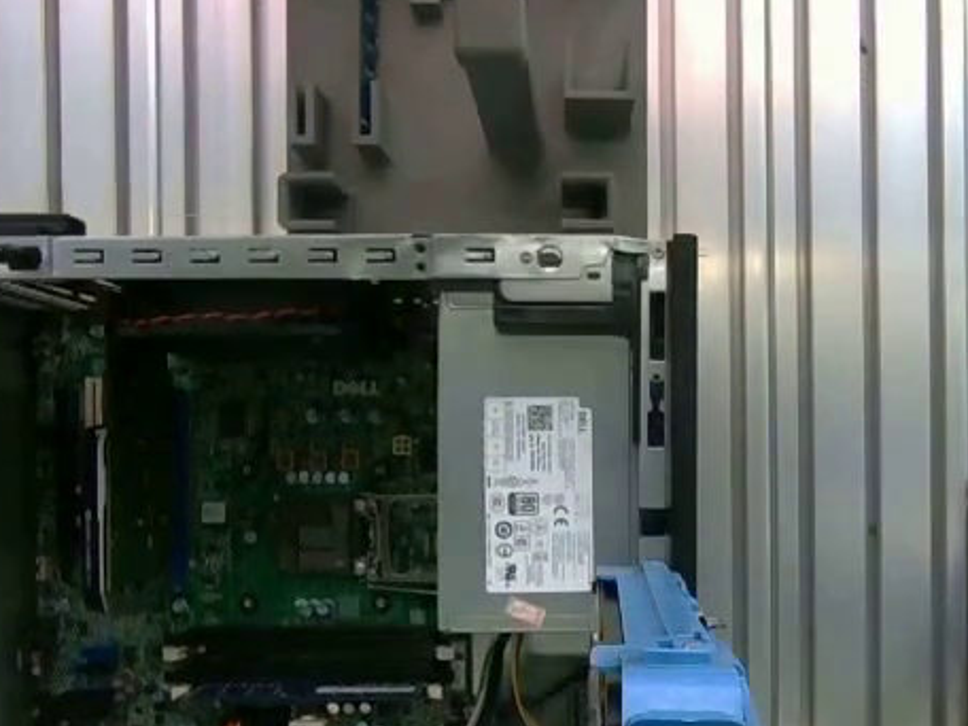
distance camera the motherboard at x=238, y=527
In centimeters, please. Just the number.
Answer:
47.4
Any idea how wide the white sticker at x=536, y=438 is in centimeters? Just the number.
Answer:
4.2
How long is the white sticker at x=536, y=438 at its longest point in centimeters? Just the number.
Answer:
7.7
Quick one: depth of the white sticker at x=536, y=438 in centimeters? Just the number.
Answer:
33.6
